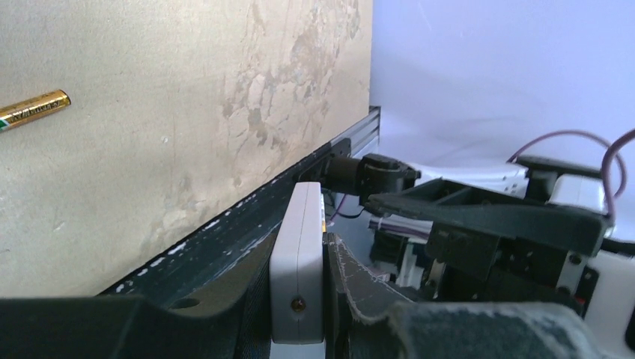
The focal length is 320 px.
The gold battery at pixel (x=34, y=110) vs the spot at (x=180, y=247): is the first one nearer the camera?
yes
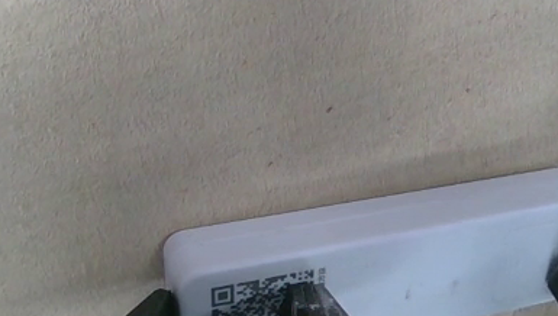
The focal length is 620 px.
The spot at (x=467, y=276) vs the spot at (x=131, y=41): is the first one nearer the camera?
no
